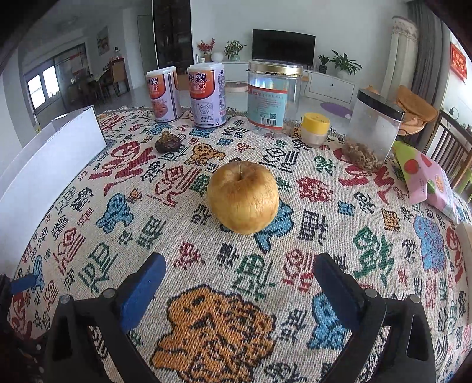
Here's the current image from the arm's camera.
1. Would the yellow apple go between two walls 3 centimeters apart?
(A) No
(B) Yes
(A)
2. Out of the yellow apple and the patterned woven cloth, which is closer in?
(A) the patterned woven cloth
(B) the yellow apple
(B)
